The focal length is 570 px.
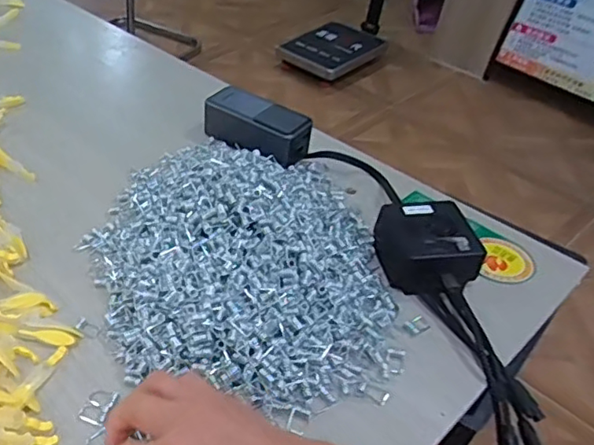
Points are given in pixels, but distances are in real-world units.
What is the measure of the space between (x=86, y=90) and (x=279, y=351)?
0.558 m

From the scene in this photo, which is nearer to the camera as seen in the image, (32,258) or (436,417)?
(436,417)

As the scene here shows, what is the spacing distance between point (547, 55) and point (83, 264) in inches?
97.58

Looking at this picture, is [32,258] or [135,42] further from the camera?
[135,42]

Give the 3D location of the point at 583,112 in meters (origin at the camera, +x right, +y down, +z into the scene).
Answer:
(1.048, -0.410, 2.445)

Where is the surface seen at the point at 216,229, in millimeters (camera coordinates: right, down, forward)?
(-74, 6, 513)

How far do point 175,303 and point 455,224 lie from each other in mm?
266

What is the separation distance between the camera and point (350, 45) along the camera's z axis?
260.0 centimetres

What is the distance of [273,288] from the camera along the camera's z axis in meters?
0.487

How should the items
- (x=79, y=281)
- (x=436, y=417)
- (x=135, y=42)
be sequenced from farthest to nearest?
(x=135, y=42), (x=79, y=281), (x=436, y=417)

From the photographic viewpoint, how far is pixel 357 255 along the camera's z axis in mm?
558

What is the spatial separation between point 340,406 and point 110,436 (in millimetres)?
180

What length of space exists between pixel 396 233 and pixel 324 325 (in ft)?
0.377

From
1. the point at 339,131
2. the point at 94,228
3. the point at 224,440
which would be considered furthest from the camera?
the point at 339,131

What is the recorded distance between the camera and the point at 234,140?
694 mm

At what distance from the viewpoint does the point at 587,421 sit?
1358mm

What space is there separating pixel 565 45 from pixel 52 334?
8.427 feet

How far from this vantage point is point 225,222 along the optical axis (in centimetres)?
51.5

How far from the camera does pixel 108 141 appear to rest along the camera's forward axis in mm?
708

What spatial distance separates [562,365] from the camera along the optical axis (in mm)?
1432

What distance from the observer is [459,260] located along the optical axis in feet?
1.755

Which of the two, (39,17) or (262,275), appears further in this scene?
(39,17)

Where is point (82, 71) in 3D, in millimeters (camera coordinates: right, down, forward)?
(-338, -240, 854)
